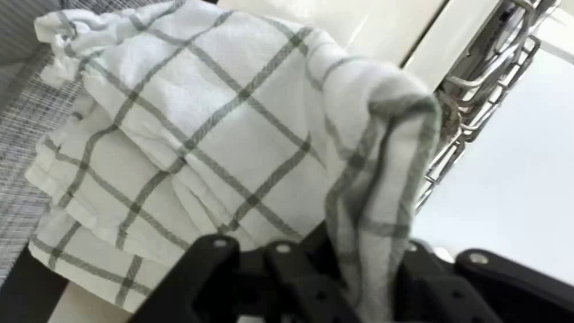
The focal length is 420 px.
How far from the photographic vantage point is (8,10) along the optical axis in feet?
0.717

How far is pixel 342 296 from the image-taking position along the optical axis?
0.096 m

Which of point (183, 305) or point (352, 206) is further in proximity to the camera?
point (352, 206)

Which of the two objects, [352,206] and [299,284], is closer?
[299,284]

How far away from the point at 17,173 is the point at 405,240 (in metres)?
0.274

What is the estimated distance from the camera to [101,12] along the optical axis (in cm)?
28.2

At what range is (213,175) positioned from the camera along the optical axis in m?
0.171

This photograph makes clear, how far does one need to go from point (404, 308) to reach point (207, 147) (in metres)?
0.096

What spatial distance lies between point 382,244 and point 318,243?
0.063ft

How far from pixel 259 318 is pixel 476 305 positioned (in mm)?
59

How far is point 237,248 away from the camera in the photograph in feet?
0.406

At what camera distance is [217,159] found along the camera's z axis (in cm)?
17.2

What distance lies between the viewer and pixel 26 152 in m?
0.282

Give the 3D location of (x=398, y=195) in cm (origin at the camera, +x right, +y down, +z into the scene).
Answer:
(3.4, 1.1, 13.0)

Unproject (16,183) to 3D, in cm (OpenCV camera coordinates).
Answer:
(-19.1, 1.6, 29.2)

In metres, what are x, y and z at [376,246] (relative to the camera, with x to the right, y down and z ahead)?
(0.027, 0.026, 0.127)

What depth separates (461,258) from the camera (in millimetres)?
126

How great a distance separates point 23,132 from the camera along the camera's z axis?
27.1 cm
